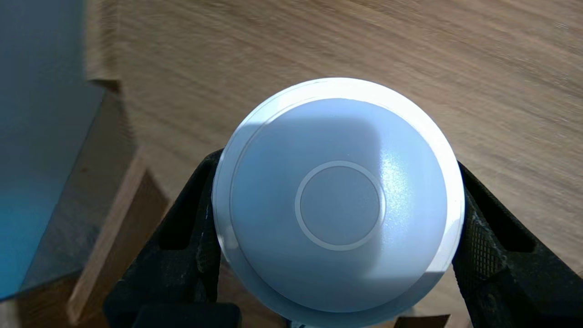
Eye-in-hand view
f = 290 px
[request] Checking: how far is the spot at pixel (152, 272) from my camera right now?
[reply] 0.064 meters
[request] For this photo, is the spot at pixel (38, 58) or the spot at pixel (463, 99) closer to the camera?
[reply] the spot at pixel (463, 99)
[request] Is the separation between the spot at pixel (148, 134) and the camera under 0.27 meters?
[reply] yes
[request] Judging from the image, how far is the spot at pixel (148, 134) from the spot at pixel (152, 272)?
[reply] 0.150 meters
